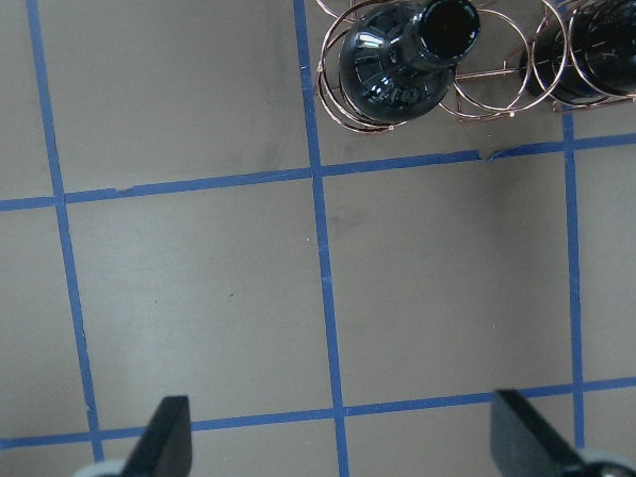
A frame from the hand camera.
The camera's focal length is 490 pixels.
Question: From the tips of the fingers, how far is it to the bottle at (403, 51)?
(1) 0.27 metres
(2) 0.17 metres
(3) 0.11 metres
Answer: 2

